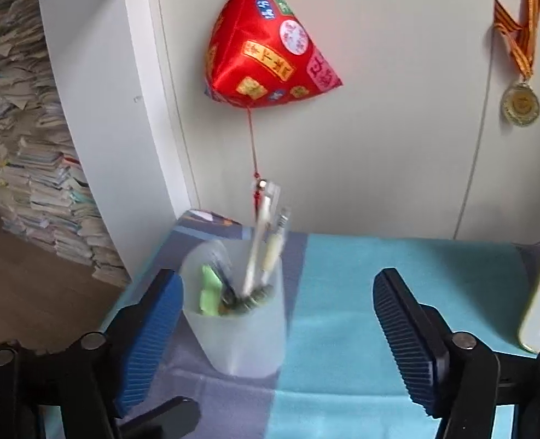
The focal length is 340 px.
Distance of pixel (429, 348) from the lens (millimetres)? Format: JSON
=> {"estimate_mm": 78}
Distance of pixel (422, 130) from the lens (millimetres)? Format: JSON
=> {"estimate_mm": 470}
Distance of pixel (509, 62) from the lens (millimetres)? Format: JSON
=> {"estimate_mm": 359}
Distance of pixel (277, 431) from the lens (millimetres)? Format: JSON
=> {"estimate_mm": 214}
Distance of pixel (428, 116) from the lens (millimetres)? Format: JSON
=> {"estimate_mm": 454}
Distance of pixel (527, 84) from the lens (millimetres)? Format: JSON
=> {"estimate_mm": 357}
